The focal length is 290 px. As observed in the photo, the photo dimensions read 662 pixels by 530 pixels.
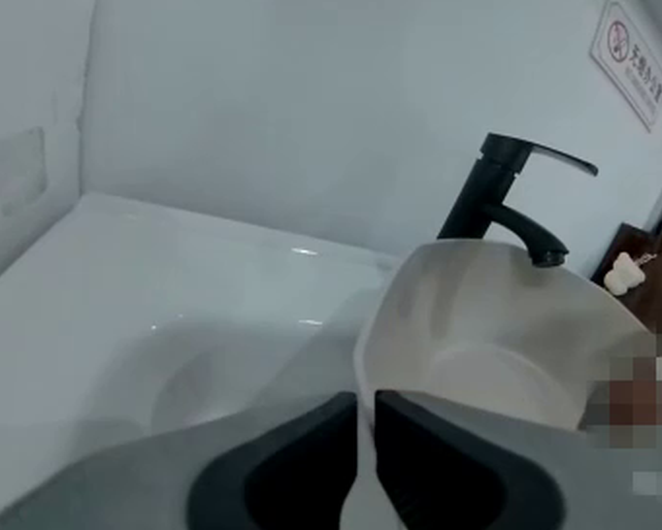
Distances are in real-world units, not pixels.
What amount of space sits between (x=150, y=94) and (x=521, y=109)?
0.410 meters

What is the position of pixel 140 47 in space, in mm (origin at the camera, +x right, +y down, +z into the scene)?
(-176, -190, 203)

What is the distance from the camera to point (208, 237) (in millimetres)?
248

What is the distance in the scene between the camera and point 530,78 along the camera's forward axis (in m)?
0.271

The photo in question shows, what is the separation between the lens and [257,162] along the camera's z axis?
0.281m

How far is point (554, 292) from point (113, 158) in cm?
44.8

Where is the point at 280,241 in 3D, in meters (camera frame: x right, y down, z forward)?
(-0.049, -0.022, 0.280)

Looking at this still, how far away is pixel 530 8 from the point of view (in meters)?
0.224

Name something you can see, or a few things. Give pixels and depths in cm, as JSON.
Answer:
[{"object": "white pan", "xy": [496, 327], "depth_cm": 25.4}]

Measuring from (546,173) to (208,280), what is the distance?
444mm

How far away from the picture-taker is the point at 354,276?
0.936 feet

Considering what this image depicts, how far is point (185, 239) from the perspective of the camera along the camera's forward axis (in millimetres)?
235

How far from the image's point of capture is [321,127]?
0.273m

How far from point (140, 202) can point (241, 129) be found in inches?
4.65

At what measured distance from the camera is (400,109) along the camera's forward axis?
0.905 feet

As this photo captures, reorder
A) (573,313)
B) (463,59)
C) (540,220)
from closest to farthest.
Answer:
(573,313), (463,59), (540,220)

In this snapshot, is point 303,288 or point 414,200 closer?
point 303,288

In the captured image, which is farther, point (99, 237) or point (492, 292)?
point (492, 292)
